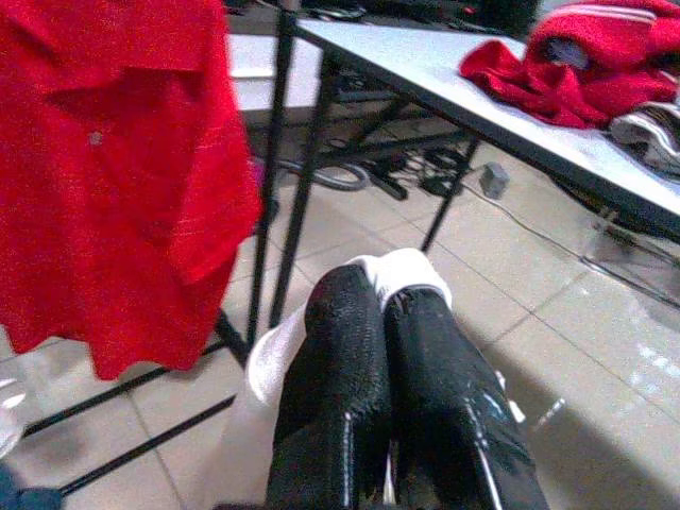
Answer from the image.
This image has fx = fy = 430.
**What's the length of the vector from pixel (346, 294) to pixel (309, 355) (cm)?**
Estimated: 1.4 cm.

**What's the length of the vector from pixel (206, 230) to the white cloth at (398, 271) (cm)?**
Estimated: 40.9 cm.

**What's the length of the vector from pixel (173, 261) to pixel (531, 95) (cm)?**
Estimated: 45.2 cm.

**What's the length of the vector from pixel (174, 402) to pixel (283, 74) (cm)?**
Estimated: 63.0 cm.

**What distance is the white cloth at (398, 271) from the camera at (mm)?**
Depth: 87 mm.

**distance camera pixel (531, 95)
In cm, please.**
Pixel (531, 95) sits about 51.1 cm away.

